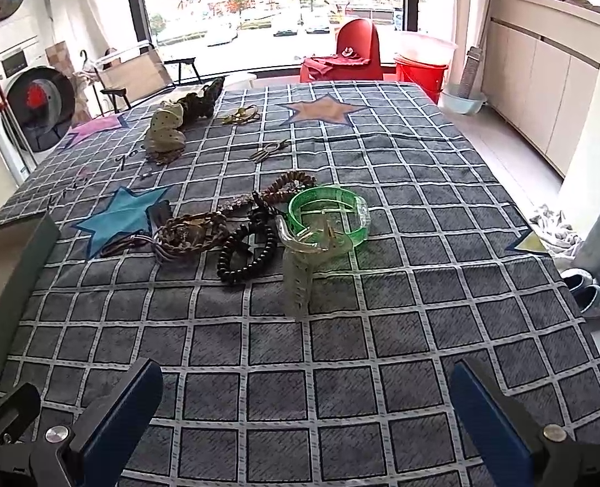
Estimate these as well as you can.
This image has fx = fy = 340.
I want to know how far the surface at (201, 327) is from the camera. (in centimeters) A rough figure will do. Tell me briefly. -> It's roughly 24 centimetres from the lens.
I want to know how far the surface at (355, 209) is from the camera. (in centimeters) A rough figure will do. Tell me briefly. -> It's roughly 32 centimetres from the lens.
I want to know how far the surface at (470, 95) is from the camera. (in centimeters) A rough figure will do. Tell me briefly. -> It's roughly 181 centimetres from the lens.
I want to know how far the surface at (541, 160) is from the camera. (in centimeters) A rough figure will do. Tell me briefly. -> It's roughly 144 centimetres from the lens.
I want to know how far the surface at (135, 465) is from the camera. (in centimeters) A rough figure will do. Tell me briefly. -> It's roughly 16 centimetres from the lens.
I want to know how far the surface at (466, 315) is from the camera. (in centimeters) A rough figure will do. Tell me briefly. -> It's roughly 23 centimetres from the lens.
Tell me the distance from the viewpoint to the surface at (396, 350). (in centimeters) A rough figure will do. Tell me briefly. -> It's 21 centimetres away.
